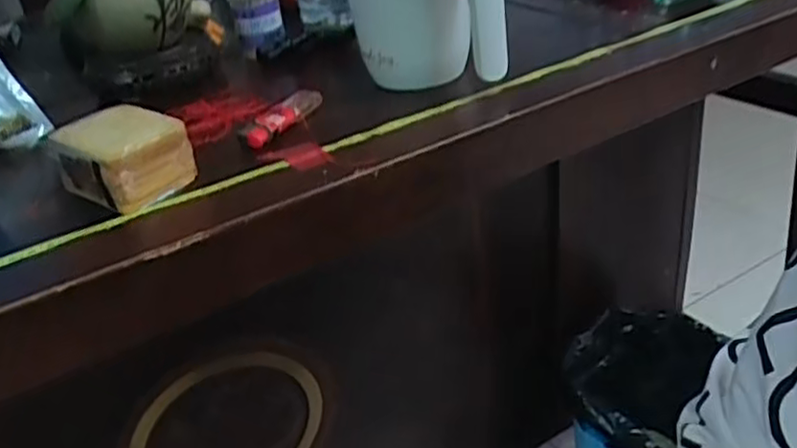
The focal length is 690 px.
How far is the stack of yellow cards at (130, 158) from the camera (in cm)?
41.7
